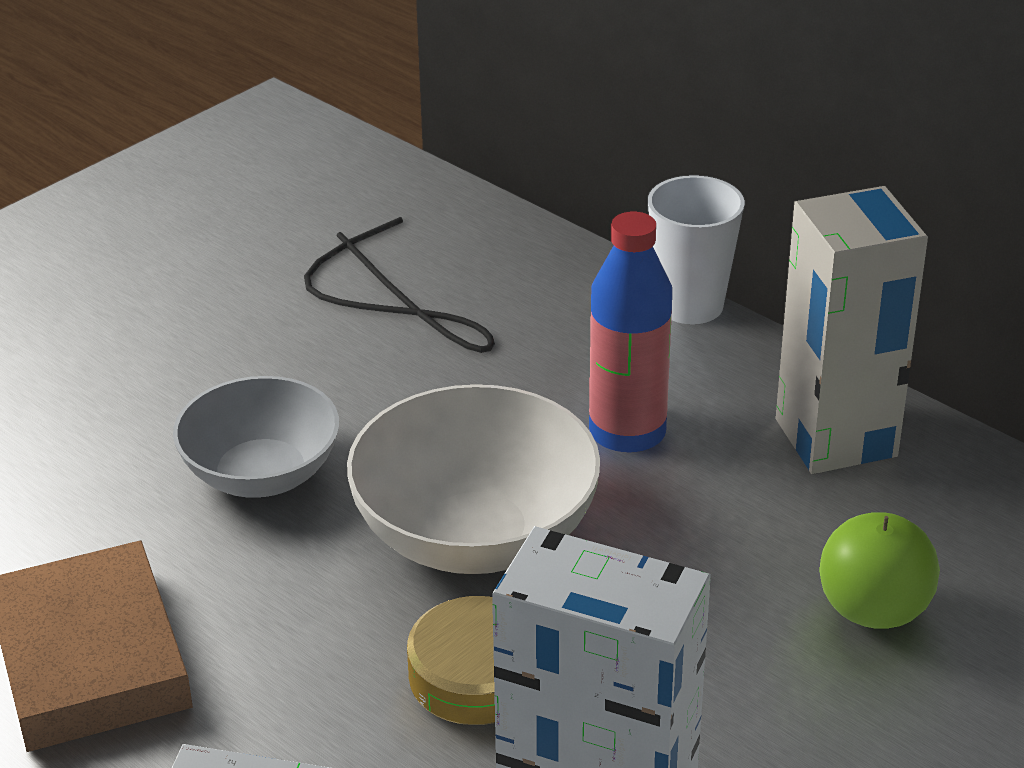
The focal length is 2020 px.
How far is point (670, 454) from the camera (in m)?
1.44
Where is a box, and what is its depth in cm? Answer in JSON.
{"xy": [89, 646], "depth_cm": 125.1}
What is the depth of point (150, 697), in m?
1.23
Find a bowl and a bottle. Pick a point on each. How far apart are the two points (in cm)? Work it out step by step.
Bowl: at (472, 474), depth ≈ 141.2 cm
Bottle: at (630, 340), depth ≈ 138.1 cm
Difference in the image plane ≈ 14.3 cm
Depth difference = 141.2 - 138.1 = 3.1 cm
Distance = √(difference in the image plane² + depth difference²) = √(14.3² + 3.1²) = 14.6 cm
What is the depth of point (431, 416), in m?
1.41
